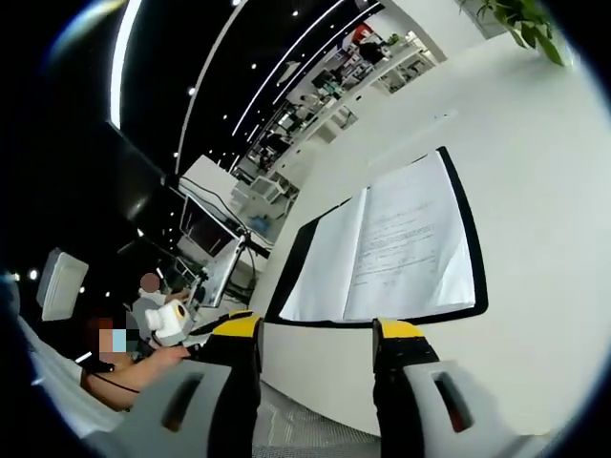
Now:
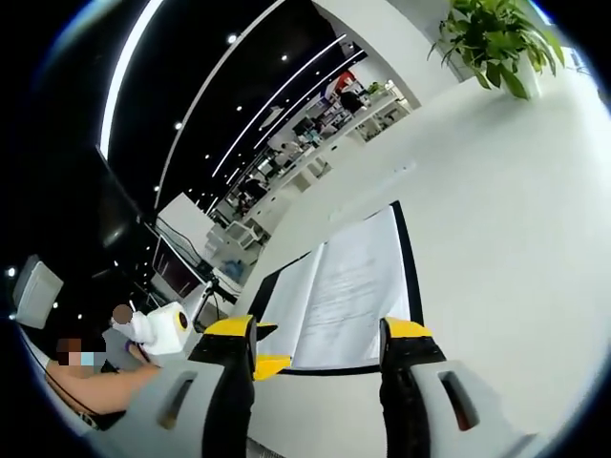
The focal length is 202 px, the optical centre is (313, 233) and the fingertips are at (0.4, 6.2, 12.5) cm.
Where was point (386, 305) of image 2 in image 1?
[448, 249]
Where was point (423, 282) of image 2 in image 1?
[483, 231]
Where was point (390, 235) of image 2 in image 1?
[441, 179]
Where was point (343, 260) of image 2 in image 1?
[391, 205]
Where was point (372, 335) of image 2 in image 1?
[436, 280]
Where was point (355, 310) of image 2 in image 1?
[413, 256]
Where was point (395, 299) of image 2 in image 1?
[457, 243]
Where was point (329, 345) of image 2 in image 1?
[387, 294]
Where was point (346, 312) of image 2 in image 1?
[402, 258]
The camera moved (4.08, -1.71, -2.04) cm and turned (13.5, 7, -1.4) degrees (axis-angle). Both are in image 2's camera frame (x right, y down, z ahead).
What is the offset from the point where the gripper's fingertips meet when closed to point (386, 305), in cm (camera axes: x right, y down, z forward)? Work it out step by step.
Match in image 1: (448, 249)
Lens distortion: too large to triangulate
Depth ≈ 22.8 cm
Right of the camera ≈ 9.0 cm
Down from the camera ≈ 9.0 cm
Offset = (right, down, depth) − fingertips = (9.0, 9.0, 22.8) − (0.4, 6.2, 12.5) = (8.6, 2.8, 10.3) cm
Between the fingers? no
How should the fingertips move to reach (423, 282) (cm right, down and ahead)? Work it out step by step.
Match in image 1: (483, 231)
Lens distortion: too large to triangulate
Depth ≈ 21.9 cm
Right of the camera ≈ 13.6 cm
Down from the camera ≈ 6.2 cm
Offset = (right, down, depth) − fingertips = (13.6, 6.2, 21.9) − (0.4, 6.2, 12.5) = (13.2, 0.0, 9.4) cm
Between the fingers? no
